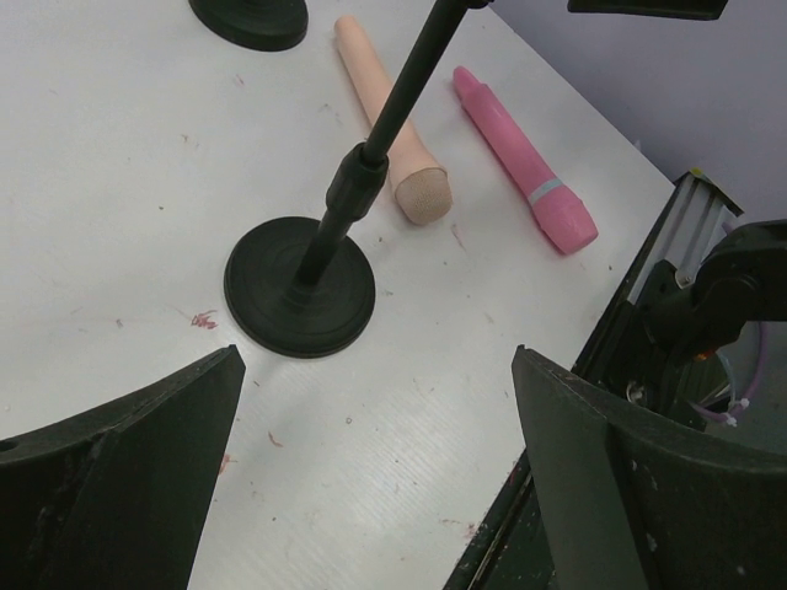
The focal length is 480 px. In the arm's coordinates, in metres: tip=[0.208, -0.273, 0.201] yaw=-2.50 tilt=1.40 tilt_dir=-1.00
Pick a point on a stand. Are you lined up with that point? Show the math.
Stand: at (299, 279)
Going straight down, the gripper lands at: (272, 464)
Offset right in the picture ≈ 0.000 m
Offset up in the picture ≈ 0.122 m
Picture right, in the arm's axes = (cos(yaw), sin(yaw)) = (cos(-2.50), sin(-2.50)) = (-0.801, -0.598)
Picture up, in the arm's axes = (-sin(yaw), cos(yaw)) = (0.598, -0.801)
Move = offset right * picture right + offset up * picture up = 0.000 * (-0.801, -0.598) + 0.122 * (0.598, -0.801) = (0.073, -0.098) m
New position = tip + move = (0.208, -0.273) + (0.073, -0.098) = (0.281, -0.371) m
Distance to move = sqrt(0.073^2 + (-0.098)^2) = 0.122 m
Lined up (within 0.02 m)? 0.122 >= 0.02, so no
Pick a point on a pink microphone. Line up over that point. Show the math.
Pink microphone: at (563, 218)
Going straight down, the gripper lands at: (272, 464)
Offset right in the picture ≈ 0.237 m
Offset up in the picture ≈ 0.236 m
Picture right, in the arm's axes = (cos(yaw), sin(yaw)) = (cos(-2.50), sin(-2.50)) = (-0.801, -0.598)
Picture up, in the arm's axes = (-sin(yaw), cos(yaw)) = (0.598, -0.801)
Move = offset right * picture right + offset up * picture up = 0.237 * (-0.801, -0.598) + 0.236 * (0.598, -0.801) = (-0.049, -0.331) m
New position = tip + move = (0.208, -0.273) + (-0.049, -0.331) = (0.159, -0.604) m
Distance to move = sqrt((-0.049)^2 + (-0.331)^2) = 0.335 m
Already lined up (within 0.02 m)? 0.335 >= 0.02, so no
